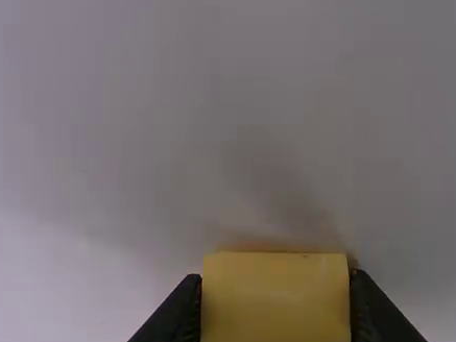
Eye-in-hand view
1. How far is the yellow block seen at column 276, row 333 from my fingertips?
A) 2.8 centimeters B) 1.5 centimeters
B
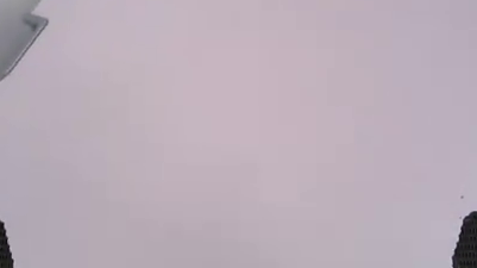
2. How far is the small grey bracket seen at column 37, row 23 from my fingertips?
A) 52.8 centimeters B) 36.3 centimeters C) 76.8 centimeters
B
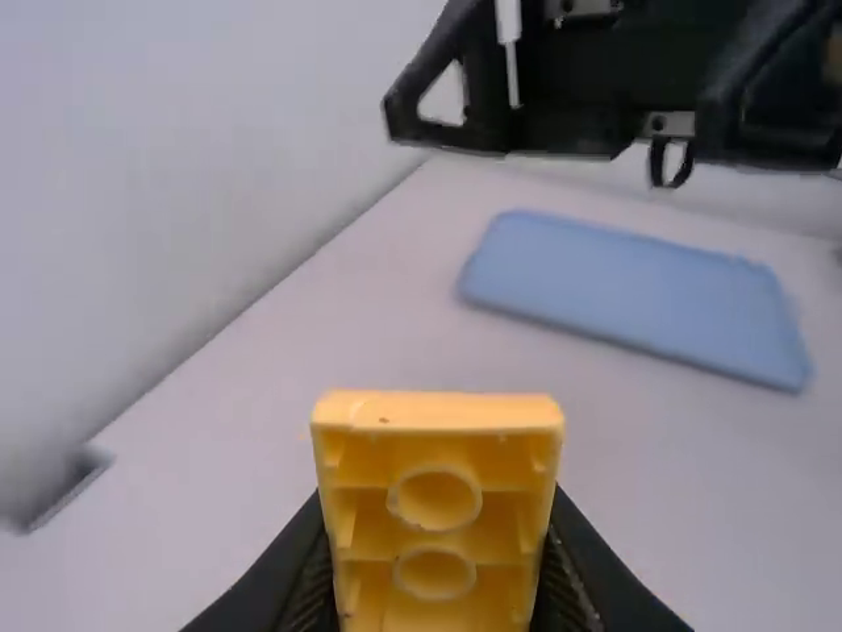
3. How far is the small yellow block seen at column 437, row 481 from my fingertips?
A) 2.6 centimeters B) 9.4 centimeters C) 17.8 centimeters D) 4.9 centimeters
A
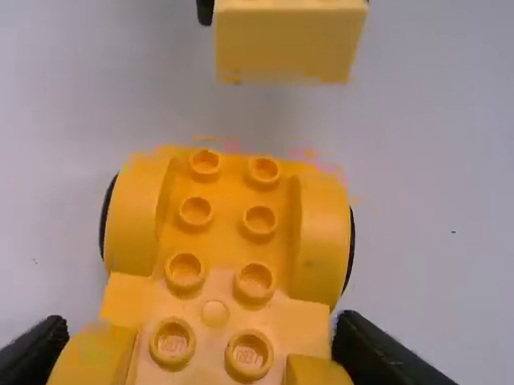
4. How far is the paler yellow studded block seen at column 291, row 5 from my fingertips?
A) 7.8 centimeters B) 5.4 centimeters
A
